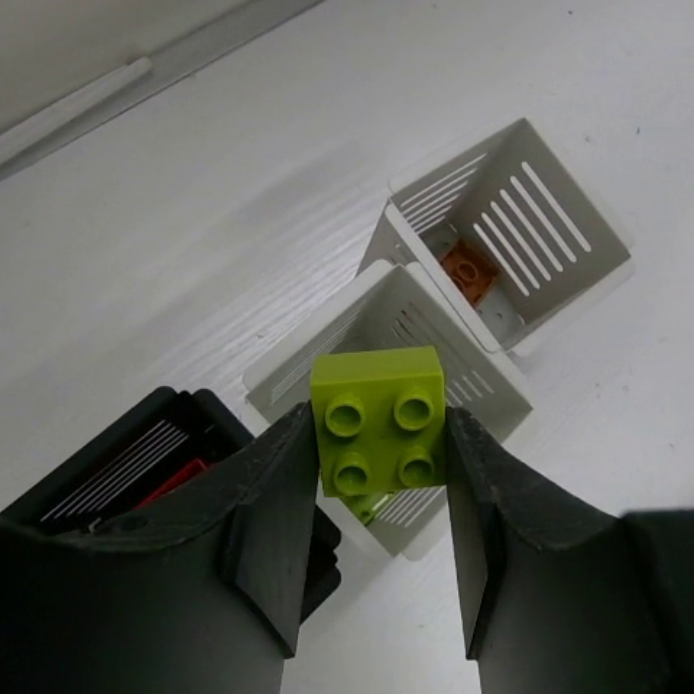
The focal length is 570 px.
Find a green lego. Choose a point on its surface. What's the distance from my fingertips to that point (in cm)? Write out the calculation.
Where the fingertips would meet: at (381, 416), depth: about 14.9 cm
Green lego: at (378, 401), depth: about 13.4 cm
Ahead = object depth - fingertip depth = 13.4 - 14.9 = -1.5 cm
Right of the fingertips: about 0.0 cm
Down from the fingertips: about -0.5 cm
Distance = sqrt(ahead^2 + right^2 + down^2) = sqrt((-1.5)^2 + 0.0^2 + (-0.5)^2) = 1.6 cm
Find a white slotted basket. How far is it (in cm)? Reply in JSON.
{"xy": [500, 194], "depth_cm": 28.0}
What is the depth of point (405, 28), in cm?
36.0
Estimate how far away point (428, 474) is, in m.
0.140
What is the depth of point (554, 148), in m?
0.237
